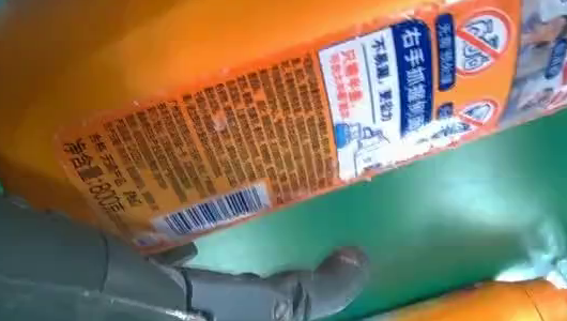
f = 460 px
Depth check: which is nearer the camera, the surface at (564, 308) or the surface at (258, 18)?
That would be the surface at (258, 18).

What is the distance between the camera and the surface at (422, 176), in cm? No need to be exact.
The depth is 26 cm.

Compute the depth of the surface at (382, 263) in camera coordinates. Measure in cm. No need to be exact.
The camera is 35 cm from the surface at (382, 263).

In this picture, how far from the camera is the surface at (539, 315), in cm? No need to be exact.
About 39 cm from the camera.

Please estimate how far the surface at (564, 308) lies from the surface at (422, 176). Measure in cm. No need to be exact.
The distance is about 23 cm.

